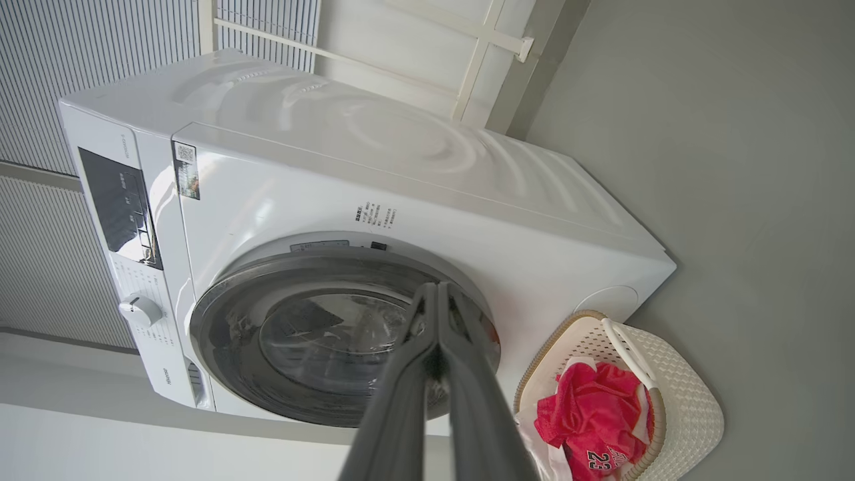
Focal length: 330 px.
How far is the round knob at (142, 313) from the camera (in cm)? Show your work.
True size ≈ 5.1 cm
Edge pixels: (127, 297), (153, 324)
Size in pixels = √((153 - 127)² + (324 - 297)²) = 37 px
Depth = focal length × true size / size in pixels = 330 × 5.1 / 37 = 45.5 cm
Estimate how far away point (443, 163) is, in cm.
50.6
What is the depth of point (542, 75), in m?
1.00
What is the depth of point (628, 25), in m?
0.70
